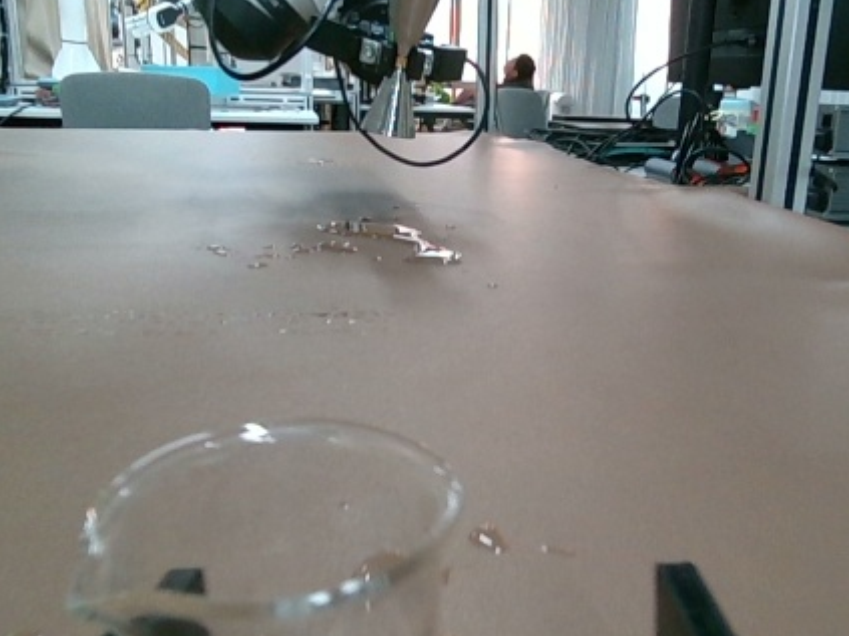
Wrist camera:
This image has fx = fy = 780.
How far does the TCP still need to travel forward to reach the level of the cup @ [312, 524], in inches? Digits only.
2.0

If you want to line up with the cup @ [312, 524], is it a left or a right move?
left

